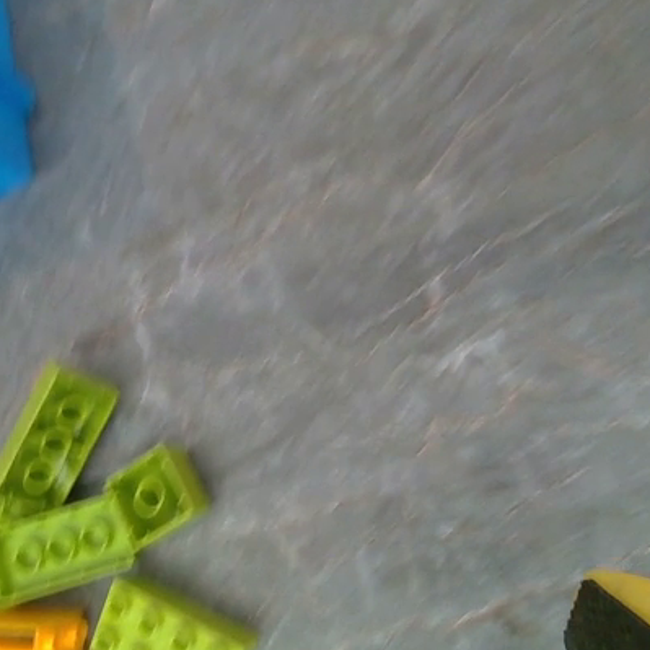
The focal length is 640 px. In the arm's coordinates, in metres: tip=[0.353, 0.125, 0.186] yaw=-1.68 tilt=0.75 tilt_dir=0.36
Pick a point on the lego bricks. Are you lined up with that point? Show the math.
Lego bricks: at (56, 544)
Where the gripper would land if lowered straight down: (422, 529)
Offset right in the picture ≈ -0.157 m
Offset up in the picture ≈ -0.010 m
Picture right, in the arm's axes = (cos(yaw), sin(yaw)) = (cos(-1.68), sin(-1.68)) = (-0.109, -0.994)
Picture up, in the arm's axes = (-sin(yaw), cos(yaw)) = (0.994, -0.109)
Move = offset right × picture right + offset up × picture up = -0.157 × (-0.109, -0.994) + (-0.010) × (0.994, -0.109) = (0.007, 0.157) m
Goal = tip + move = (0.353, 0.125) + (0.007, 0.157) = (0.360, 0.282) m
Length of the move = √(0.007² + 0.157²) = 0.157 m
Lined up (within 0.02 m)? 0.157 ≥ 0.02, so no
